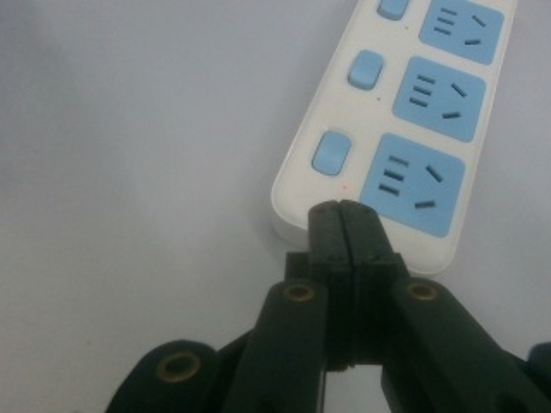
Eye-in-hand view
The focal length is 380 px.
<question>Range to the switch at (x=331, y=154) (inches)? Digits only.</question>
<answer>5.6</answer>
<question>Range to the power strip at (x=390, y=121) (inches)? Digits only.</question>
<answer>5.8</answer>
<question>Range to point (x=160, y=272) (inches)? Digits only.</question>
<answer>6.2</answer>
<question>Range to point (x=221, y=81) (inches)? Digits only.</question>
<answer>7.5</answer>
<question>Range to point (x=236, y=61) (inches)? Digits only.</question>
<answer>7.7</answer>
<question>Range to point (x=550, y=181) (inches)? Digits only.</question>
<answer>6.7</answer>
